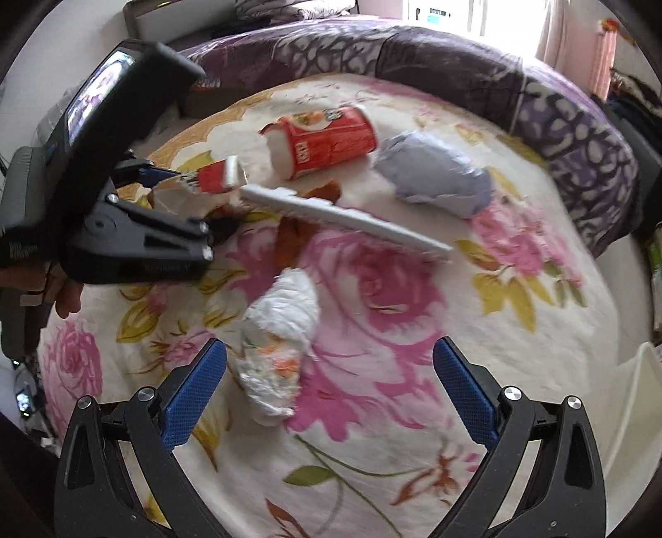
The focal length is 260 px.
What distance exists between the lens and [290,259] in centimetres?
16.4

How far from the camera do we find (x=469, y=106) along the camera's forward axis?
31.0cm

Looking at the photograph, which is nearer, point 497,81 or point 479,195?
point 479,195

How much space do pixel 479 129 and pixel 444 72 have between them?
0.15m

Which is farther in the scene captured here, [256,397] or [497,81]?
[497,81]

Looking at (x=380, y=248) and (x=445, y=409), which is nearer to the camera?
(x=445, y=409)

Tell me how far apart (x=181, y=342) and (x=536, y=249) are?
0.28m

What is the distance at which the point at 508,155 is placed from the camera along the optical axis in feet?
0.76

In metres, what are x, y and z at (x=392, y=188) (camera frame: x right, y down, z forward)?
(0.052, -0.069, 0.205)

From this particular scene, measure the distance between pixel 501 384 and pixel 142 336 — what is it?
0.25 meters

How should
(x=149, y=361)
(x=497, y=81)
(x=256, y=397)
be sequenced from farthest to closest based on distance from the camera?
(x=497, y=81) → (x=149, y=361) → (x=256, y=397)

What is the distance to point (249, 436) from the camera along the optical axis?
0.12m

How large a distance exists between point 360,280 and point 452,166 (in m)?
0.11

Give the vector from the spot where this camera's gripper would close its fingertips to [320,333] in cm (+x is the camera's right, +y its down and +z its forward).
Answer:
(-0.7, 0.1, 1.8)

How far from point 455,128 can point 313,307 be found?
280 mm

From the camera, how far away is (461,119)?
0.894 feet

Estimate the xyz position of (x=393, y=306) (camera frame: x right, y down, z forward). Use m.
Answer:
(0.038, 0.022, 0.153)

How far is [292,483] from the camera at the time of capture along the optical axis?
102mm

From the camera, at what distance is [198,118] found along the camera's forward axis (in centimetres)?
92.0

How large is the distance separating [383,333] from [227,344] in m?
0.10

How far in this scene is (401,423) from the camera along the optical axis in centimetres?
11.8

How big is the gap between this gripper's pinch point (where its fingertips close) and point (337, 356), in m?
0.02

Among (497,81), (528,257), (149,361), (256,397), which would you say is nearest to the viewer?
(256,397)

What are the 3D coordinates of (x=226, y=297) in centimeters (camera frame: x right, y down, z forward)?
(-7.1, 1.8, 16.4)

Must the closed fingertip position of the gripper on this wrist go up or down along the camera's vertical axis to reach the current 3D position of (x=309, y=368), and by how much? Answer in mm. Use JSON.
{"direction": "down", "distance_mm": 19}

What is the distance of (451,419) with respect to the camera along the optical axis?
0.378 ft

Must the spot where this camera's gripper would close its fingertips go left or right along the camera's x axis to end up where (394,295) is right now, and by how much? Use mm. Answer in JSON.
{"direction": "right", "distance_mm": 39}
